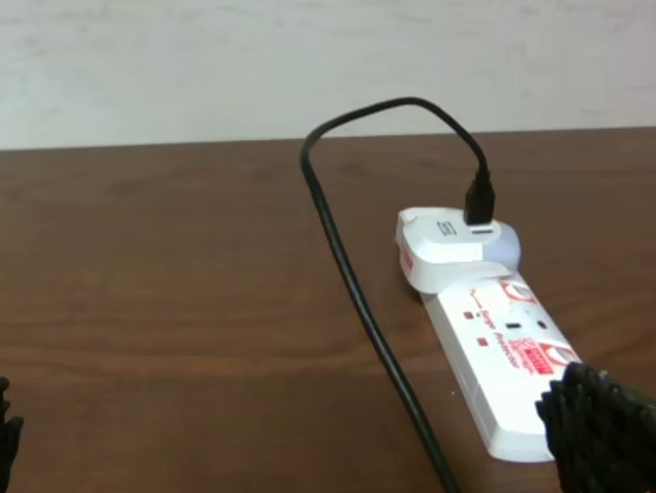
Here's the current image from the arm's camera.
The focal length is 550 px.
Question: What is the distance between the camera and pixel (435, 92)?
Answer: 607 mm

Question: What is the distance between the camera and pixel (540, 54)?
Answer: 599 mm

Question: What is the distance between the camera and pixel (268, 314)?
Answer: 368 mm

